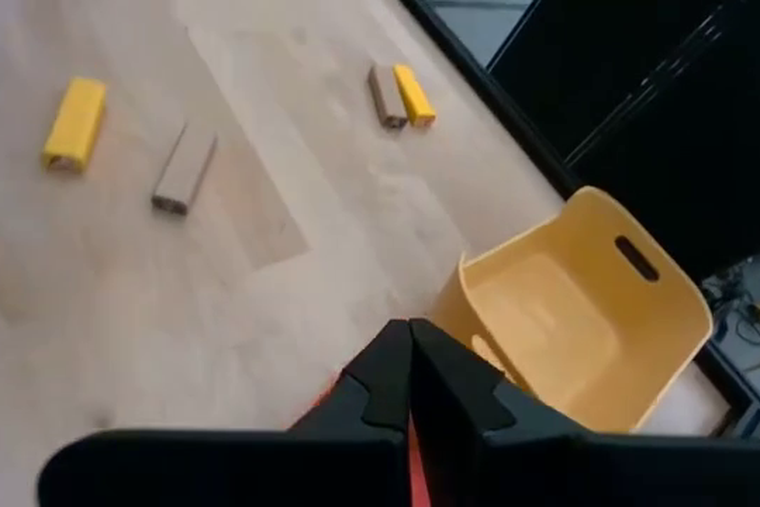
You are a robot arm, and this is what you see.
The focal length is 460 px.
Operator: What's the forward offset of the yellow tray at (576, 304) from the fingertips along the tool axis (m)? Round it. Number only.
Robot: 0.27
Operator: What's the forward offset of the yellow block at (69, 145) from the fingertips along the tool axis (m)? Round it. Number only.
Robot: 0.21
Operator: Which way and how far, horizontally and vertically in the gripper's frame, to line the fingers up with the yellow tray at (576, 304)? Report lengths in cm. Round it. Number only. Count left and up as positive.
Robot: -18, -13
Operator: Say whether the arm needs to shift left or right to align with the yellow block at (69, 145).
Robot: left
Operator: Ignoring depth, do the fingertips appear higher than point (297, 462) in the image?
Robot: yes
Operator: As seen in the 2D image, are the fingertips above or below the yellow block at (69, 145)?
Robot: below
